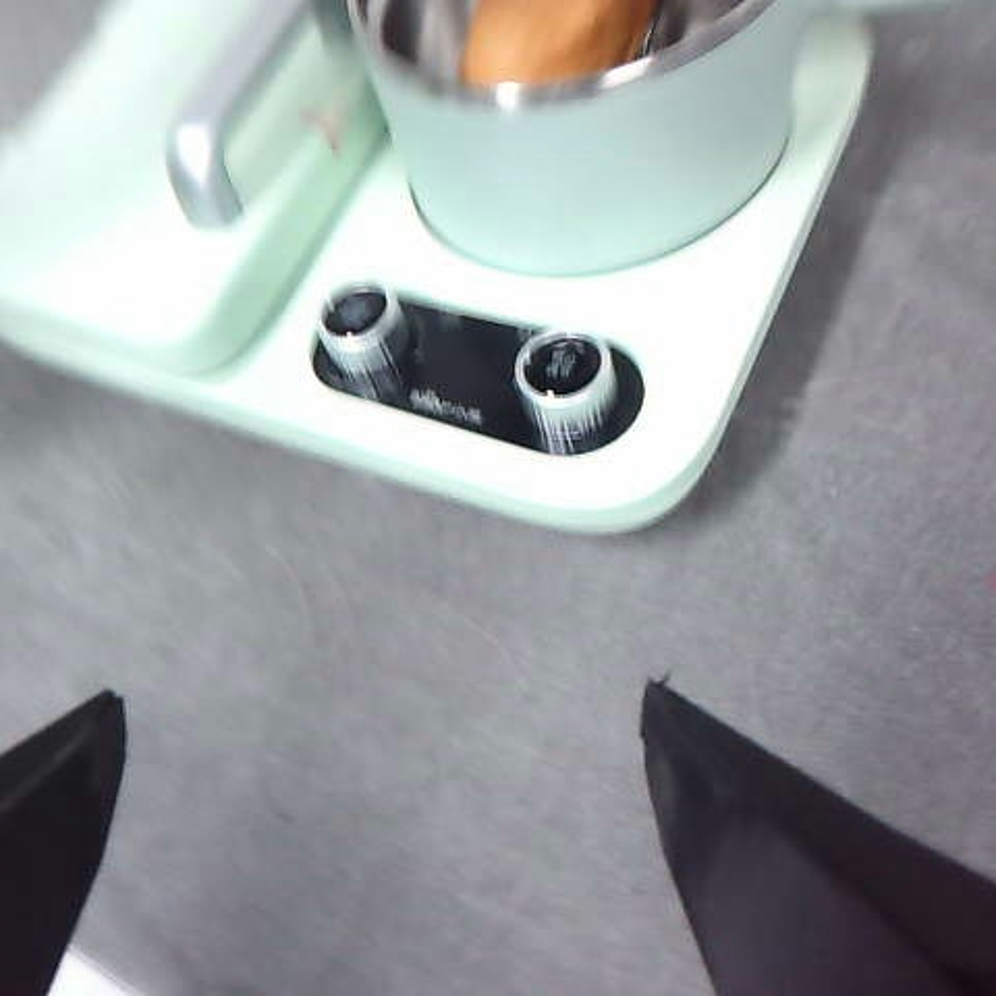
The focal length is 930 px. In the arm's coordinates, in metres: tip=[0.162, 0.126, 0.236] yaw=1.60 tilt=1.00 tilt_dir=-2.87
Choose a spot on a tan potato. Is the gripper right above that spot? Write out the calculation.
Tan potato: at (523, 40)
Spot straight below the gripper: (619, 953)
Error right in the picture ≈ 0.022 m (as if seen from straight overhead; perspective puts the point's pixel left of the landing spot)
Error up in the picture ≈ 0.252 m
Picture right, in the arm's axes = (cos(yaw), sin(yaw)) = (cos(1.60), sin(1.60)) = (-0.029, 1.000)
Picture up, in the arm's axes = (-sin(yaw), cos(yaw)) = (-1.000, -0.029)
Move = error right * picture right + error up * picture up = 0.022 * (-0.029, 1.000) + 0.252 * (-1.000, -0.029) = (-0.253, 0.015) m
New position = tip + move = (0.162, 0.126) + (-0.253, 0.015) = (-0.091, 0.141) m
Length of the move = sqrt((-0.253)^2 + 0.015^2) = 0.253 m
Lined up (within 0.02 m)? 0.253 >= 0.02, so no
